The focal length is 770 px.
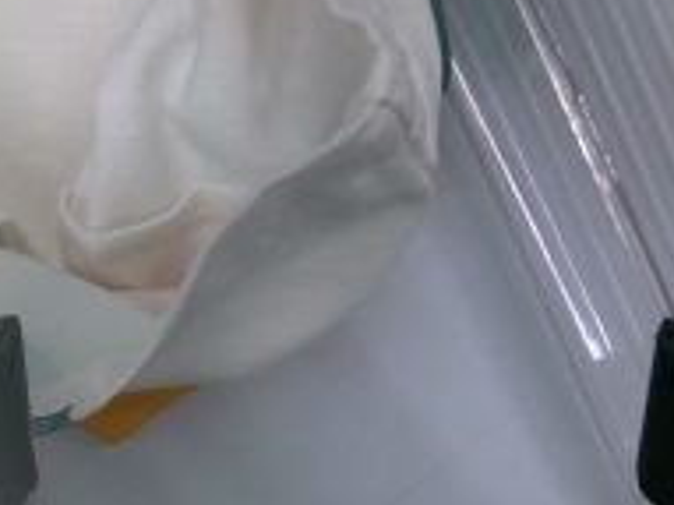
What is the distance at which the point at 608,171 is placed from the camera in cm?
23.9

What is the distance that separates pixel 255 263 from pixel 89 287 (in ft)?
0.164

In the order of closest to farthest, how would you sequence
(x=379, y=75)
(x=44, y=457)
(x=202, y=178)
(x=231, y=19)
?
(x=379, y=75) → (x=231, y=19) → (x=202, y=178) → (x=44, y=457)

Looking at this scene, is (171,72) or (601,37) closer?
(171,72)

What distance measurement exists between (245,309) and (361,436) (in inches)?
3.45

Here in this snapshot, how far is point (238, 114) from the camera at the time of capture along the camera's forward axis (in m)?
0.175

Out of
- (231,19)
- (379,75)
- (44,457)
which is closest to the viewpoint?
(379,75)

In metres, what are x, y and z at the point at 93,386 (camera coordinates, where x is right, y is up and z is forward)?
(-0.043, -0.024, 0.131)

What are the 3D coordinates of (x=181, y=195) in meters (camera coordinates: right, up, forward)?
(-0.038, 0.014, 0.187)

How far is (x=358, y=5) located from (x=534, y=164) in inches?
4.47

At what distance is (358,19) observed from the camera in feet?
0.415

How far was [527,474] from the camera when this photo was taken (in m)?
0.243

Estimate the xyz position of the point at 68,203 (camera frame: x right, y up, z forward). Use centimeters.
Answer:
(-6.6, 1.2, 18.6)

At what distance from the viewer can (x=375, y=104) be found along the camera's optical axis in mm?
123

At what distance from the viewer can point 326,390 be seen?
0.236 metres

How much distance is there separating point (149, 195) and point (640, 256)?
0.149 metres

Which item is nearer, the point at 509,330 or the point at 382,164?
the point at 382,164

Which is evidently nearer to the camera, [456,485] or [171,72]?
[171,72]

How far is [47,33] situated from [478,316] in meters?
0.152

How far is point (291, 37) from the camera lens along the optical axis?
17.2cm

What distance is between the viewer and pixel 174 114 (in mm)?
180

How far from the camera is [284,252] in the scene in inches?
6.26

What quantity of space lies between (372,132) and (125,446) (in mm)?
151
